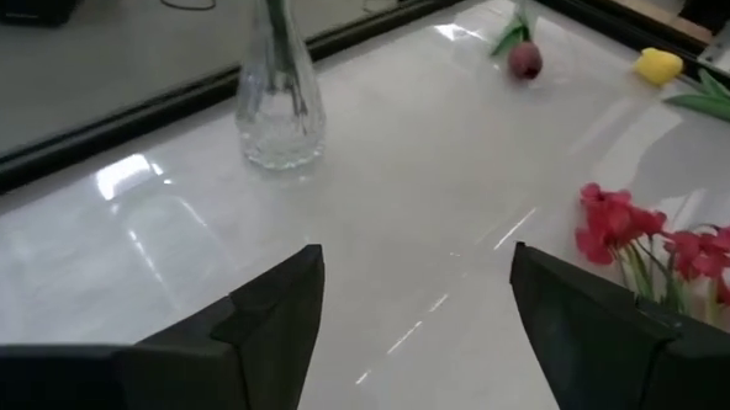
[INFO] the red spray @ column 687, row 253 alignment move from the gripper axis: Right by 20 centimetres, down by 8 centimetres.
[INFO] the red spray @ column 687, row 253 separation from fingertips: 26 centimetres.
